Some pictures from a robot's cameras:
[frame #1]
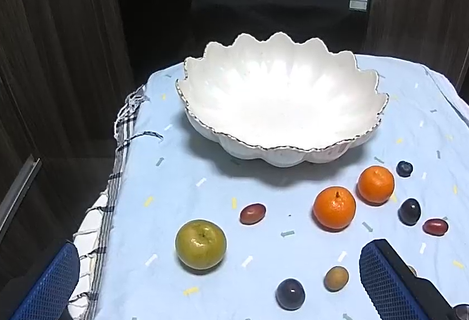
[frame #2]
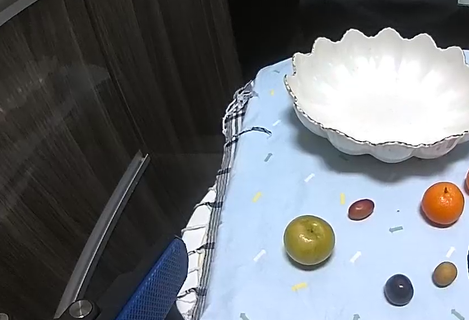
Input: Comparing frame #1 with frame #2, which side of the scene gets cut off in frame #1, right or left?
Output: Left
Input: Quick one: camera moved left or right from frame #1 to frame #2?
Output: Left
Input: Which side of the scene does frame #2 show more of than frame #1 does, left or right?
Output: Left
